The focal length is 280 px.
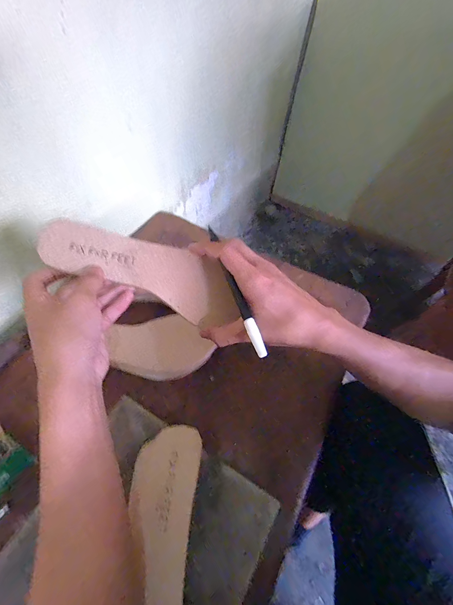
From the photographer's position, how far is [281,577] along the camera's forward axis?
22.99 inches

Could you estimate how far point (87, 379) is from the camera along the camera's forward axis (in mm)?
233

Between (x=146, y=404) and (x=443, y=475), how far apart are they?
1.225ft

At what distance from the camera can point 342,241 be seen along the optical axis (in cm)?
115.5

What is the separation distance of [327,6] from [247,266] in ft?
3.096

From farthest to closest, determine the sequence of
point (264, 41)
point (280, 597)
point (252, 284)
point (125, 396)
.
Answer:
point (264, 41) → point (280, 597) → point (125, 396) → point (252, 284)

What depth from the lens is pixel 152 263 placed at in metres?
0.309

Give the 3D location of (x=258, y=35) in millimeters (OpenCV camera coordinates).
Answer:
(74, -615, 647)

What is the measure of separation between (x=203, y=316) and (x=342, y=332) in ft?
0.476

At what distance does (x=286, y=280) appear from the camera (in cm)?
28.3

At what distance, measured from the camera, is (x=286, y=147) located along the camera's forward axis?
107.7 cm

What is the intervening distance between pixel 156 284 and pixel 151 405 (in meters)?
0.161

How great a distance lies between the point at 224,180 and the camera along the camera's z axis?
83.4 centimetres

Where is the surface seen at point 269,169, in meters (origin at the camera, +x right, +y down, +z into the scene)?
(0.167, -0.518, 1.101)

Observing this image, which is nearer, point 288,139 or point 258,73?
point 258,73

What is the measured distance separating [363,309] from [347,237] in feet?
2.472

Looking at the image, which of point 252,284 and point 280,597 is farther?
point 280,597

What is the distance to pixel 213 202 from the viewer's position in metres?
0.815

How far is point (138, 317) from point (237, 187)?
67.6cm

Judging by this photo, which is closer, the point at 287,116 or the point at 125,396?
the point at 125,396

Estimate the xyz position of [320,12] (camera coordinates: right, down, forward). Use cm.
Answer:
(26.2, -80.8, 78.5)

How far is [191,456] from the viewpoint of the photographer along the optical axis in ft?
0.995

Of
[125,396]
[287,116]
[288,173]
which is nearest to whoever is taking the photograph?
[125,396]
